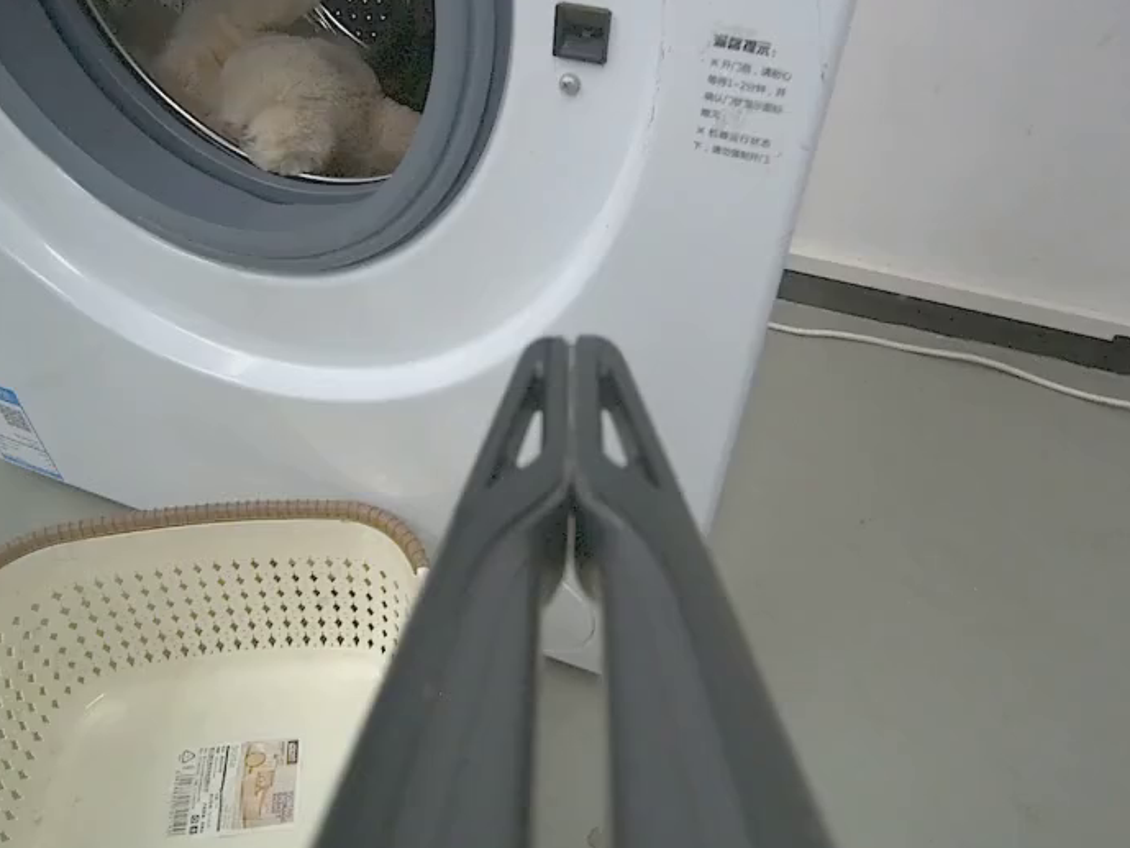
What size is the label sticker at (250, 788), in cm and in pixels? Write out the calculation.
Real size: about 8.9 cm
Opposite edges: (171, 788), (296, 788)
Apparent size = 296 - 171 = 125 px
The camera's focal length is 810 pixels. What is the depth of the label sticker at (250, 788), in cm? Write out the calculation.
Distance = focal length * real size / apparent size = 810 * 8.9 / 125 = 57.7 cm
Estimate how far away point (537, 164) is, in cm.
38.6
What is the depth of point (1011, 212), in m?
0.819
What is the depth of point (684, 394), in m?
0.414
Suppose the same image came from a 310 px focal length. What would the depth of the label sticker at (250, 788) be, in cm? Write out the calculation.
Distance = focal length * real size / apparent size = 310 * 8.9 / 125 = 22.1 cm
